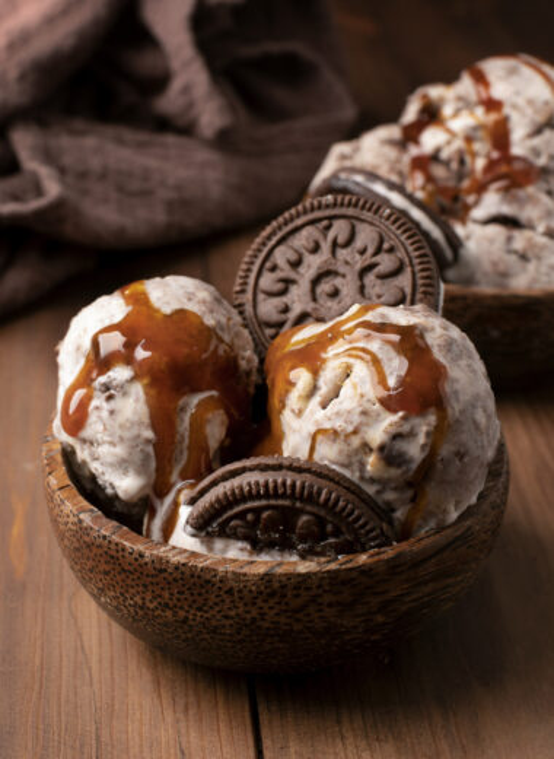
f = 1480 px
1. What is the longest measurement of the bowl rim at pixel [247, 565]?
9.7 cm.
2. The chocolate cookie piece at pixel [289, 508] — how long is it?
4.2 cm.
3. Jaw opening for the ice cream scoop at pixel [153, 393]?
4.4 cm.
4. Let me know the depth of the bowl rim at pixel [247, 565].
30.6 cm.
